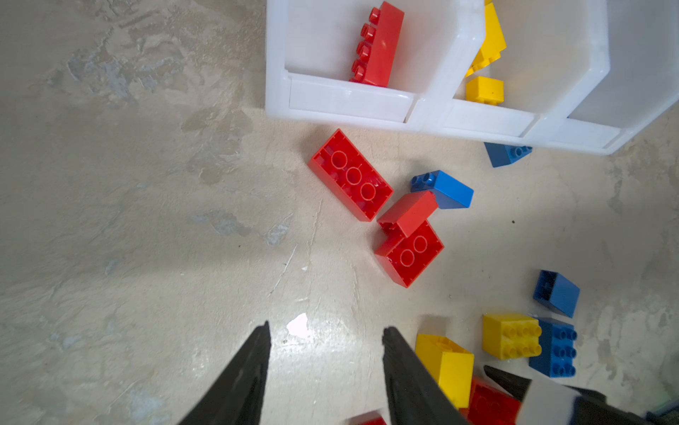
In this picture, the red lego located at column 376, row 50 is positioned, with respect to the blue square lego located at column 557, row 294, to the left.
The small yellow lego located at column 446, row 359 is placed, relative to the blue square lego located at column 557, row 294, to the left in this shot.
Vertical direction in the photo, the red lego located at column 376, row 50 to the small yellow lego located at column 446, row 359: down.
